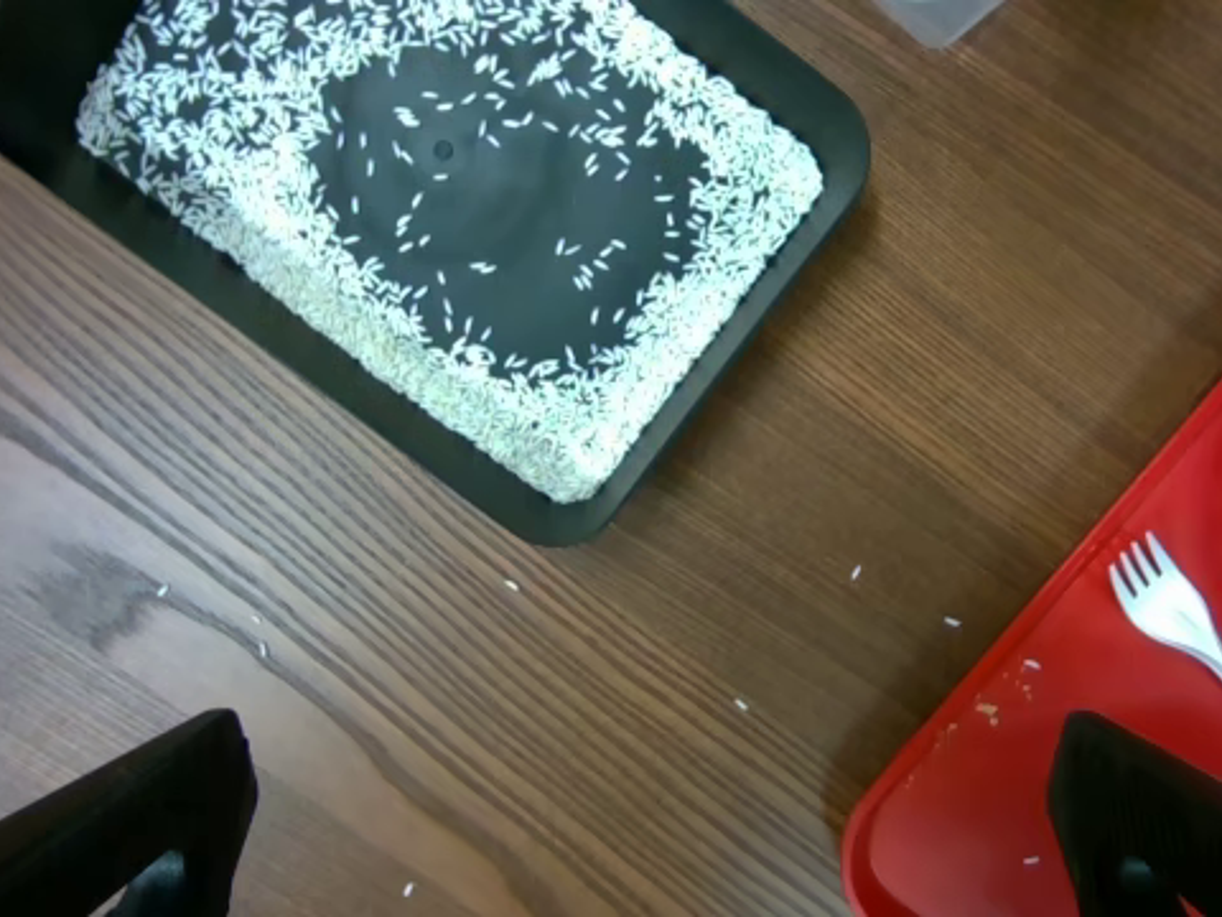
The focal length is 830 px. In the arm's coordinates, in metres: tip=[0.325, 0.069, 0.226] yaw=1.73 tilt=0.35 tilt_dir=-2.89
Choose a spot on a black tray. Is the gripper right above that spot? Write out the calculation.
Black tray: at (49, 39)
Spot straight below the gripper: (674, 481)
Error right in the picture: about -0.227 m
Error up in the picture: about 0.160 m
Picture right, in the arm's axes = (cos(yaw), sin(yaw)) = (cos(1.73), sin(1.73)) = (-0.159, 0.987)
Picture up, in the arm's axes = (-sin(yaw), cos(yaw)) = (-0.987, -0.159)
Move = error right * picture right + error up * picture up = -0.227 * (-0.159, 0.987) + 0.160 * (-0.987, -0.159) = (-0.122, -0.249) m
Goal = tip + move = (0.325, 0.069) + (-0.122, -0.249) = (0.203, -0.180) m
Distance to move = sqrt((-0.122)^2 + (-0.249)^2) = 0.277 m
Lined up (within 0.02 m)? 0.277 >= 0.02, so no
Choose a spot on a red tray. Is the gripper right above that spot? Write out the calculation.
Red tray: at (948, 839)
Spot straight below the gripper: (674, 481)
Error right in the picture: about 0.118 m
Error up in the picture: about -0.150 m
Picture right, in the arm's axes = (cos(yaw), sin(yaw)) = (cos(1.73), sin(1.73)) = (-0.159, 0.987)
Picture up, in the arm's axes = (-sin(yaw), cos(yaw)) = (-0.987, -0.159)
Move = error right * picture right + error up * picture up = 0.118 * (-0.159, 0.987) + (-0.150) * (-0.987, -0.159) = (0.129, 0.140) m
Goal = tip + move = (0.325, 0.069) + (0.129, 0.140) = (0.454, 0.209) m
Distance to move = sqrt(0.129^2 + 0.140^2) = 0.190 m
Lined up (within 0.02 m)? 0.190 >= 0.02, so no
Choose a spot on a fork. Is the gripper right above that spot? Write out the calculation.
Fork: at (1162, 602)
Spot straight below the gripper: (674, 481)
Error right in the picture: about 0.193 m
Error up in the picture: about -0.044 m
Picture right, in the arm's axes = (cos(yaw), sin(yaw)) = (cos(1.73), sin(1.73)) = (-0.159, 0.987)
Picture up, in the arm's axes = (-sin(yaw), cos(yaw)) = (-0.987, -0.159)
Move = error right * picture right + error up * picture up = 0.193 * (-0.159, 0.987) + (-0.044) * (-0.987, -0.159) = (0.013, 0.197) m
Goal = tip + move = (0.325, 0.069) + (0.013, 0.197) = (0.338, 0.266) m
Distance to move = sqrt(0.013^2 + 0.197^2) = 0.197 m
Lined up (within 0.02 m)? 0.197 >= 0.02, so no
